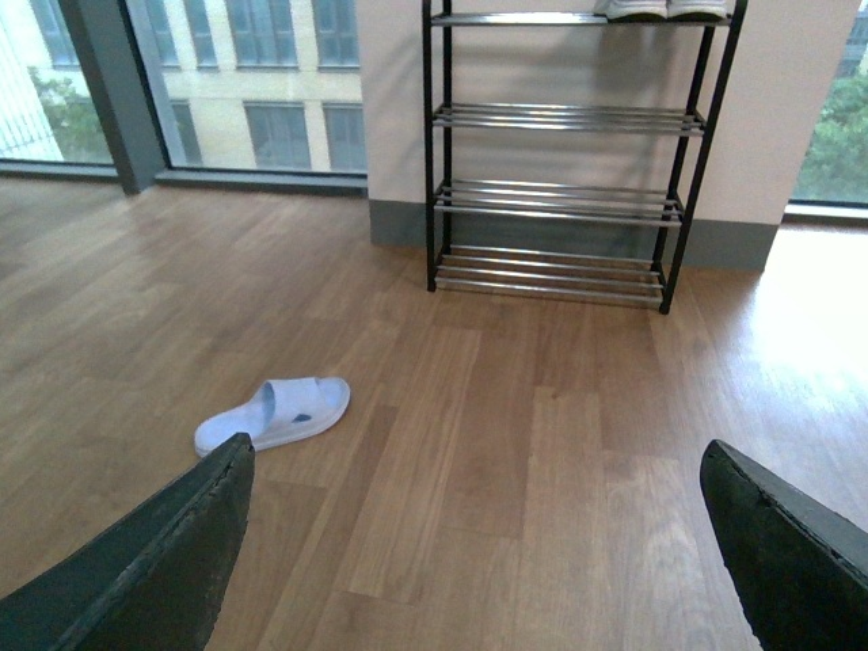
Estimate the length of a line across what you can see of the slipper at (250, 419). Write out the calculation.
Physical size ≈ 23.8 cm
Endpoints: (196, 434), (349, 392)
Size in the image = sqrt((349 - 196)^2 + (434 - 392)^2) = 159 px
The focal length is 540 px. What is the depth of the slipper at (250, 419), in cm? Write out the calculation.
Depth = focal length * physical size / size in the image = 540 * 23.8 / 159 = 80.8 cm
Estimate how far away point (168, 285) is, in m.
1.23
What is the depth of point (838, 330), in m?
1.05
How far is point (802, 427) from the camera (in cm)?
81.5
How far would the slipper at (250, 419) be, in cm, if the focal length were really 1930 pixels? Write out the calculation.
Depth = focal length * physical size / size in the image = 1930 * 23.8 / 159 = 288.9 cm
